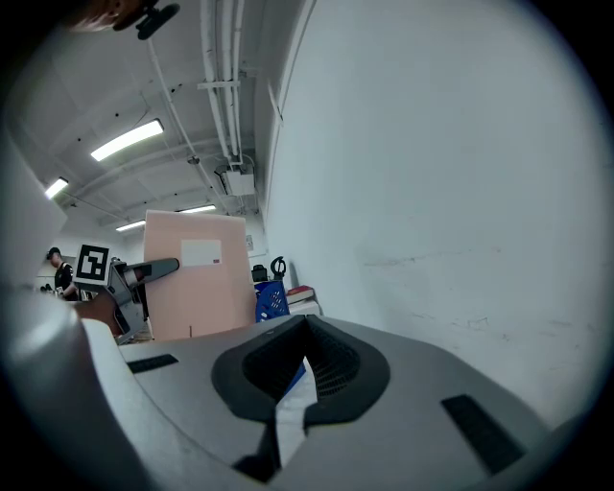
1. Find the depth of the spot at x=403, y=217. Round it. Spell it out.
twenty-six centimetres
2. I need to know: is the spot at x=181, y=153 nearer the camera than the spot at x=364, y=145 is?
no
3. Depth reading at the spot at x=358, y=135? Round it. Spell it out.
thirty-two centimetres
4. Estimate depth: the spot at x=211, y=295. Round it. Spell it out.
twenty-seven centimetres
